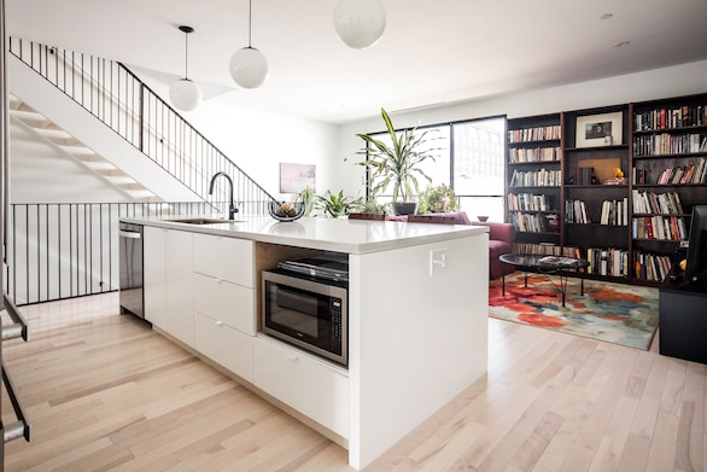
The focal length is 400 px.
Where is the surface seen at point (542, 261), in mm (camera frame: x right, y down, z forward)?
(1910, 255, 4075)

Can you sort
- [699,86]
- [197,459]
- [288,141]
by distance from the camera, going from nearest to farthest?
[197,459] < [699,86] < [288,141]

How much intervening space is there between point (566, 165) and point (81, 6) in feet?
18.9

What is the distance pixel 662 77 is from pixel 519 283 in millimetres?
3027

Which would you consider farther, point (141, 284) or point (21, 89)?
point (21, 89)

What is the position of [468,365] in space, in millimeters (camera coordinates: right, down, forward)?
(622, 697, 2185)

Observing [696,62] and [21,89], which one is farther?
[696,62]

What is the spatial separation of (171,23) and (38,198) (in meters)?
2.69

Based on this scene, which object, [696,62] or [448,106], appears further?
[448,106]

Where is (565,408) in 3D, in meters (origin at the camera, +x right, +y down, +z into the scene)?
(1.03, 0.84, 1.97)

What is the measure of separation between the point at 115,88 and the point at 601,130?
6.56m

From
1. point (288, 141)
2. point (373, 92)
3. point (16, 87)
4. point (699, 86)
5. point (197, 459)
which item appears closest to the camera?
point (197, 459)

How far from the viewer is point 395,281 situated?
164 cm

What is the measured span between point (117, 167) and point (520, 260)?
4455mm

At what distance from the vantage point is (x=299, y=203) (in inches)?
113

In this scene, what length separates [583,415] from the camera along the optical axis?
1.91m

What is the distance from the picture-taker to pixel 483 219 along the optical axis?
584 cm

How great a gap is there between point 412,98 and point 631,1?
11.2 feet

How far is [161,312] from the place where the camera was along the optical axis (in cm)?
293

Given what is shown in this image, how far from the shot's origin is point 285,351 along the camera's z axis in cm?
183

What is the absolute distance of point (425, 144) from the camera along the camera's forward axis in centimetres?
755

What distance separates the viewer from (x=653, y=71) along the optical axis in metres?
4.92

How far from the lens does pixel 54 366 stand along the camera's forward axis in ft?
8.25
